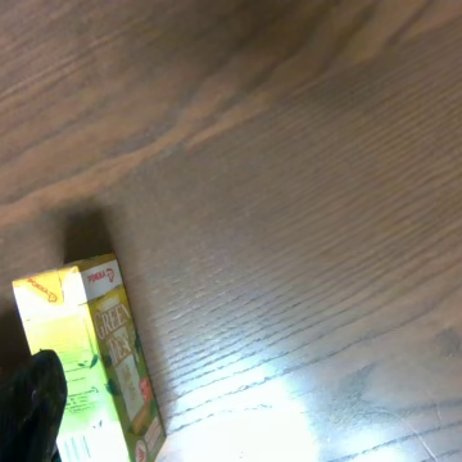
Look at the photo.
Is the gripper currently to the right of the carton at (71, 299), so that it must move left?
yes
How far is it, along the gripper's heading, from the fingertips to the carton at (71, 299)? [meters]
0.113 meters
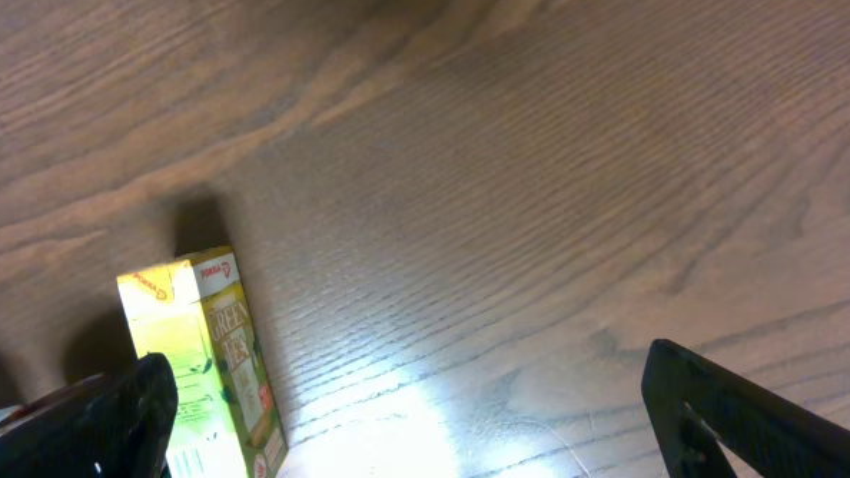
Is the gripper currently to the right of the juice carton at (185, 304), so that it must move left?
yes
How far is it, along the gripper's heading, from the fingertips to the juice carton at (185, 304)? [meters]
0.112 meters
